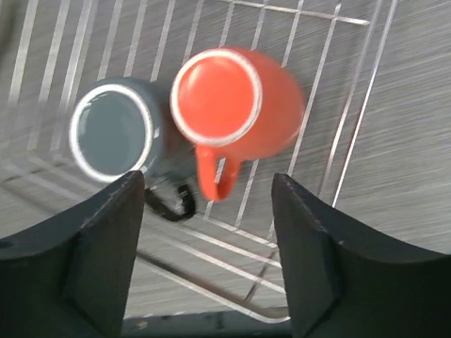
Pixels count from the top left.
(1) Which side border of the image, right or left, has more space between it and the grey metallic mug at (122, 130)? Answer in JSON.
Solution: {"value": "right"}
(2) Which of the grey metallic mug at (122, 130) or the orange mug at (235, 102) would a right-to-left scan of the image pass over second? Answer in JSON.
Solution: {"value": "the grey metallic mug"}
